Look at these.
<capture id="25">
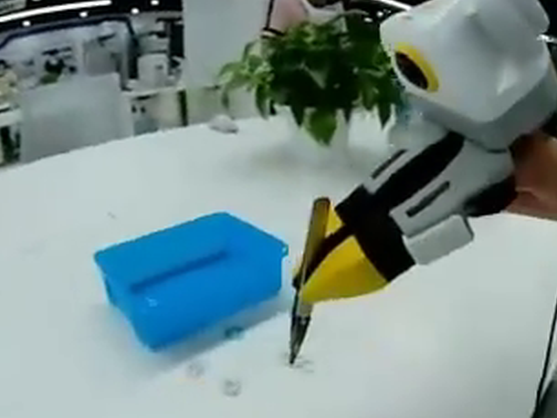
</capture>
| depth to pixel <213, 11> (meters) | 3.094 |
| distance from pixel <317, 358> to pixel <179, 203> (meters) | 0.390 |
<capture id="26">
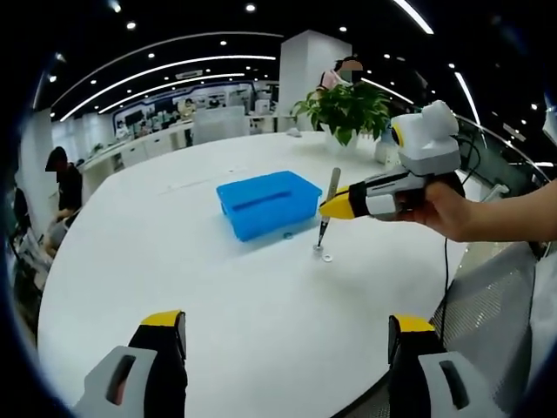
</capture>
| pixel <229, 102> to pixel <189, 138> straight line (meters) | 2.036 |
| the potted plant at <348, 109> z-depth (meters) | 0.503 |
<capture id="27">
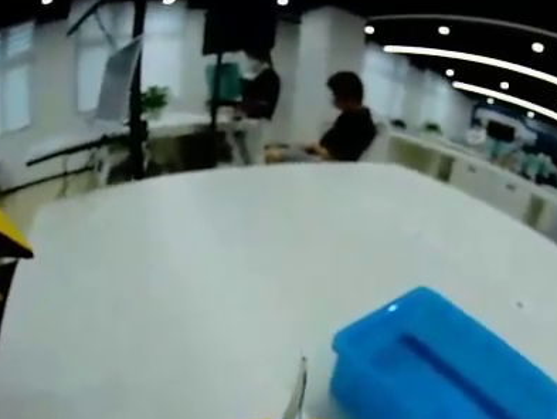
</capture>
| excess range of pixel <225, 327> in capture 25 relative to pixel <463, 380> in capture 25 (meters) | 0.060 |
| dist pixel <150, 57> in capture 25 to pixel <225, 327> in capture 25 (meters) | 3.240 |
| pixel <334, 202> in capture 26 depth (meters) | 0.209 |
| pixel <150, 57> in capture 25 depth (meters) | 3.047 |
